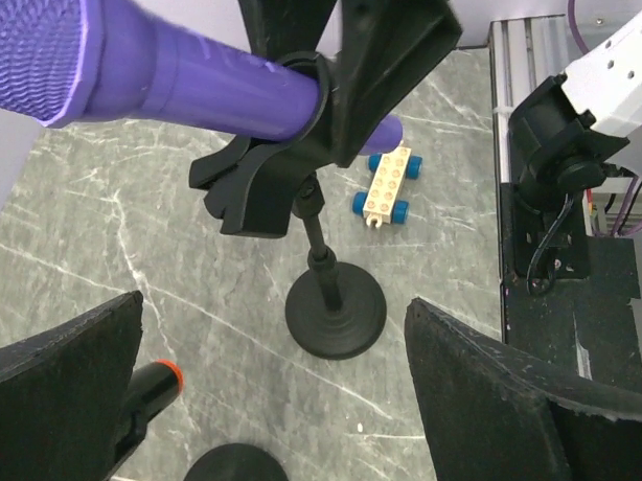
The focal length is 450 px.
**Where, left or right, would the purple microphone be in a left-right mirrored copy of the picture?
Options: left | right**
right

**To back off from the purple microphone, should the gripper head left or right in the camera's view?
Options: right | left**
right

